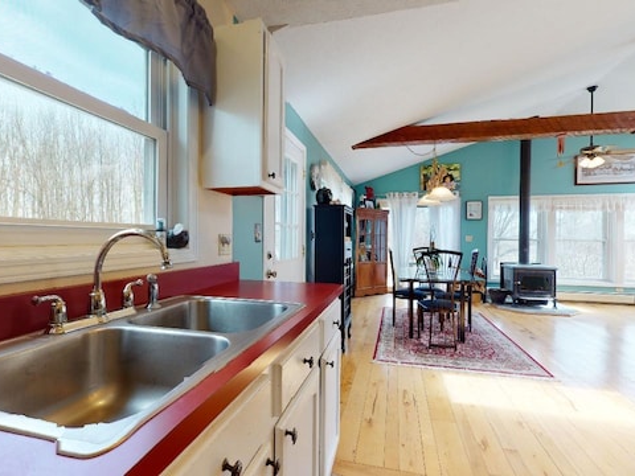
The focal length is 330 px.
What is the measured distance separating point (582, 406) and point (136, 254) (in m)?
2.79

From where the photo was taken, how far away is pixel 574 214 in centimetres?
563

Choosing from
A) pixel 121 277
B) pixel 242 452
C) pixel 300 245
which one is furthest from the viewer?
pixel 300 245

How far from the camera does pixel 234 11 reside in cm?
167

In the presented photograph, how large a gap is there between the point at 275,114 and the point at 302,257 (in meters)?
1.89

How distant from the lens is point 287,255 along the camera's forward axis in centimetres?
291

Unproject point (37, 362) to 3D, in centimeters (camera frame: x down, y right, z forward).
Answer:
(26, -59, 69)

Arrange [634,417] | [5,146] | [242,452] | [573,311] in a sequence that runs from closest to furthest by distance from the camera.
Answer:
[242,452] < [5,146] < [634,417] < [573,311]

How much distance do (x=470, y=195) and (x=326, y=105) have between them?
4.28 meters

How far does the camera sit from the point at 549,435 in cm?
183

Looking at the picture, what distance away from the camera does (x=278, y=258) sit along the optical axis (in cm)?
267

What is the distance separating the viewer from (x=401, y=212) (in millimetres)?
6396

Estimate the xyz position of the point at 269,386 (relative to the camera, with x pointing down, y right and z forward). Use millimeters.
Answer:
(347, -112, 760)

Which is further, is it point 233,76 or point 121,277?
point 233,76

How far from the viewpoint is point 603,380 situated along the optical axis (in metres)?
2.53

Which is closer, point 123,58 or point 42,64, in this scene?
point 42,64

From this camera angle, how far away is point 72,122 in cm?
99

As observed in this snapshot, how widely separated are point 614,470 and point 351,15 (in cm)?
256

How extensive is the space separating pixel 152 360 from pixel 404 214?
601 centimetres

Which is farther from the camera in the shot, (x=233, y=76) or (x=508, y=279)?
(x=508, y=279)

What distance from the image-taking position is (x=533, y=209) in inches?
227

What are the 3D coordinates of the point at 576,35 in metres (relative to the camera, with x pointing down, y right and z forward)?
(-1.82, 2.31, 2.87)

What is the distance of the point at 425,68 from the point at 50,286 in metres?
2.99
